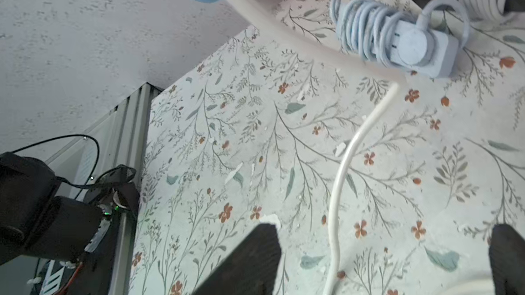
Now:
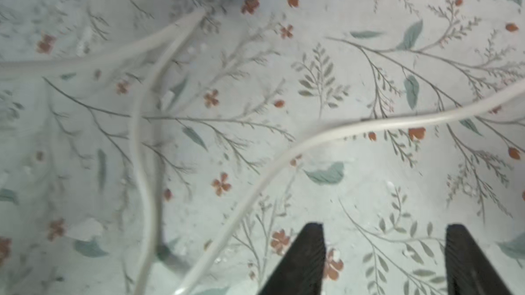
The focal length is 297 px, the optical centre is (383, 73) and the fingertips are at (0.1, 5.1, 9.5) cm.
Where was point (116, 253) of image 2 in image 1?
[283, 247]
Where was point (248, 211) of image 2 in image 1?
[374, 260]
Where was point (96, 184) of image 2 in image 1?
[284, 191]
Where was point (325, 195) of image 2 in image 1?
[437, 278]
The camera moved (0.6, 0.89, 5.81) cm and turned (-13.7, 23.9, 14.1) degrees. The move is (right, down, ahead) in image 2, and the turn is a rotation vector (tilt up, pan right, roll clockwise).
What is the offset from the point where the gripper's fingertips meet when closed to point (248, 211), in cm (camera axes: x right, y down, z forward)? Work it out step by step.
Match in image 1: (374, 260)
Lens distortion: small, but non-square pixels can throw off triangulation
Depth ≈ 20.3 cm
Right of the camera ≈ -9.2 cm
Down from the camera ≈ 8.8 cm
From the fingertips = (right, down, depth) - fingertips = (-9.2, 8.8, 20.3) - (0.1, 5.1, 9.5) = (-9.3, 3.7, 10.8) cm
Between the fingers? no
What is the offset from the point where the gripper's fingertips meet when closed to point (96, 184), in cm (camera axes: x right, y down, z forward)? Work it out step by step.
Match in image 1: (284, 191)
Lens distortion: small
Without the rotation = (284, 191) rotated by (13.7, -23.9, -14.1) degrees = (163, 172)
Shift in x = 163 - 96 = 67 px
Pixels from centre = 163 - 383 = -220 px
Depth = (focal length × move right - pixels from centre × move ahead) / shift = (297 × 0.6 - (-220) × 5.81) / 67 = (178.2 - (-1278.2)) / 67 = 1456.4 / 67 = 21.7 cm
Right of the camera ≈ -21.1 cm
Down from the camera ≈ 7.6 cm
From the fingertips = (right, down, depth) - fingertips = (-21.1, 7.6, 21.7) - (0.1, 5.1, 9.5) = (-21.2, 2.5, 12.2) cm
Between the fingers? no
